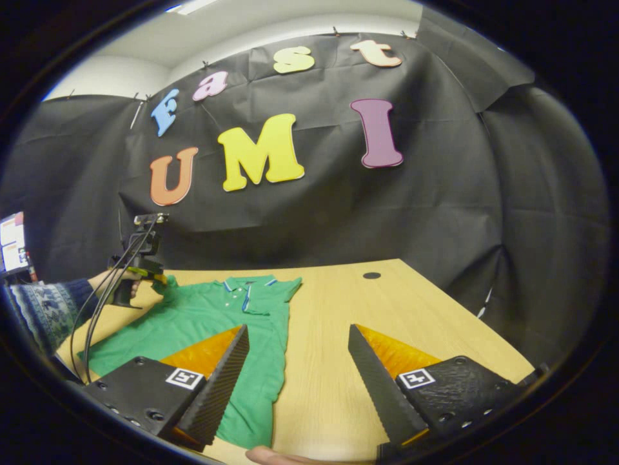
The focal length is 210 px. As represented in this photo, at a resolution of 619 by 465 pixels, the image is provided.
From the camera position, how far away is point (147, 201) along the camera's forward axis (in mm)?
815

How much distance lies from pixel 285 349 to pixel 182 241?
30.91 inches

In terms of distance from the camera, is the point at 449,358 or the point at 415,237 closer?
the point at 449,358

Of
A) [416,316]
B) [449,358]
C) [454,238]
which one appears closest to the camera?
[449,358]

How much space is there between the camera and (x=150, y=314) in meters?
0.372

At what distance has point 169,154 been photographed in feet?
2.626

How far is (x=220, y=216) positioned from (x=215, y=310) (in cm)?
47.5

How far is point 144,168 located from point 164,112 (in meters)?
0.423

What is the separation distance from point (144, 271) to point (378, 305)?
1.708ft

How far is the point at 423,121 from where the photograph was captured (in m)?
0.565

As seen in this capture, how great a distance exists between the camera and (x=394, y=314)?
1.166ft

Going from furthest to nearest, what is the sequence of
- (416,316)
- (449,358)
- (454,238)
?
(454,238)
(416,316)
(449,358)

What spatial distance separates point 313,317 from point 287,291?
0.137 m

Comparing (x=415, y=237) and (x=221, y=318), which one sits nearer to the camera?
(x=221, y=318)

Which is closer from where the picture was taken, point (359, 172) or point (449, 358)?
point (449, 358)

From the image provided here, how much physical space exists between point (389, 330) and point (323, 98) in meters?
0.863

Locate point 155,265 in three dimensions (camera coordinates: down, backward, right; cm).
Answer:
(8.5, -37.3, -35.4)

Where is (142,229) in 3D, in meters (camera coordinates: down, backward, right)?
(-0.011, -0.375, -0.398)

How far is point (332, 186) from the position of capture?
2.268ft

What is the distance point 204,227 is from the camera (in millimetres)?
789

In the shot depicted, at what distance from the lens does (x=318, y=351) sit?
0.279m

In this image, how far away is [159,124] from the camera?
31.77 inches

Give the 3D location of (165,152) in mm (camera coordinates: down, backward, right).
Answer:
(-482, -804, -743)
